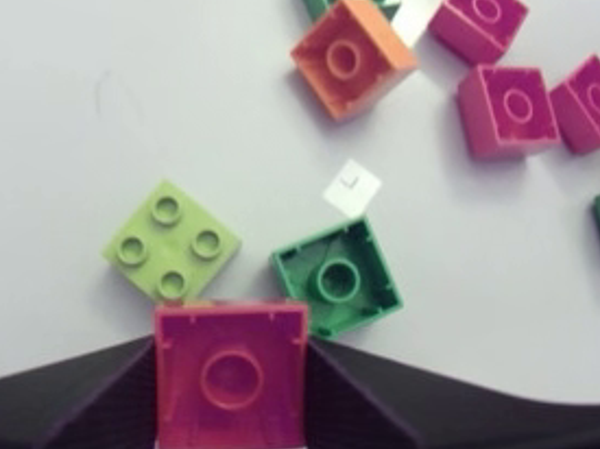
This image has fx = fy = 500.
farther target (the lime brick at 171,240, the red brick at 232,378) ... the lime brick
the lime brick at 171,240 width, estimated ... 32 mm
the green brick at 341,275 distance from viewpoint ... 153 mm
